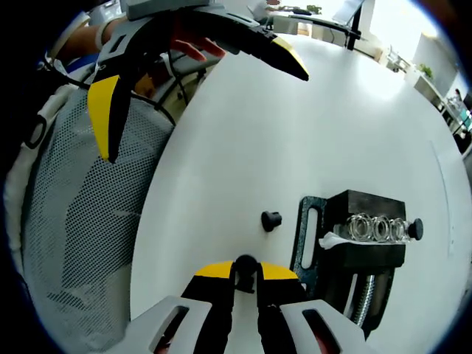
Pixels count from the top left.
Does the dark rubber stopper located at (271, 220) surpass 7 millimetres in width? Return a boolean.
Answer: true
